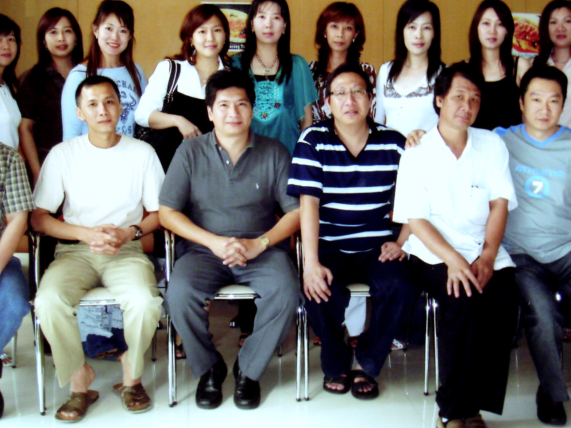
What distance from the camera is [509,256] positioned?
7.51 feet

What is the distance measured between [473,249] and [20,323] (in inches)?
69.6

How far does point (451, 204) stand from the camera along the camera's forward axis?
2.27 meters

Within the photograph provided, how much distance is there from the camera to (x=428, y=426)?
218 centimetres

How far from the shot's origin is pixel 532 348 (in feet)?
7.26

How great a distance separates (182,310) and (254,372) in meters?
0.38

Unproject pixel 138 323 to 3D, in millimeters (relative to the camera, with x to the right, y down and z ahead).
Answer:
(-569, 422, 2243)

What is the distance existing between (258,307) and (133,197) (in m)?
0.74

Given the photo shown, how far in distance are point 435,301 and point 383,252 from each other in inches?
11.9

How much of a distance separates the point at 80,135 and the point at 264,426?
4.96 ft

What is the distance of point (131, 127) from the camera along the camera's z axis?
9.51ft

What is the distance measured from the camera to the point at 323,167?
246cm

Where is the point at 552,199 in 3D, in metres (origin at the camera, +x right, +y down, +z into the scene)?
(1.11, -0.06, 2.37)

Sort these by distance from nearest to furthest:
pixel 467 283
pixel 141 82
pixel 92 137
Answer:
pixel 467 283, pixel 92 137, pixel 141 82

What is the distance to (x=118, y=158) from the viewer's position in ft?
8.23

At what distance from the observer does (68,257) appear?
2439 millimetres

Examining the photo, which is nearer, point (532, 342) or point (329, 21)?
point (532, 342)

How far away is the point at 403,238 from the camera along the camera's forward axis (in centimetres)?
250

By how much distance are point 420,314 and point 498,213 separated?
2.38 feet

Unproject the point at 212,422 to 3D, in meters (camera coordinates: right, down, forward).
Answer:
(-0.28, 0.79, 2.22)

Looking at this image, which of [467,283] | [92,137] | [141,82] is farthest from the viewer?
[141,82]

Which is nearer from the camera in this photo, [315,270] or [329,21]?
[315,270]
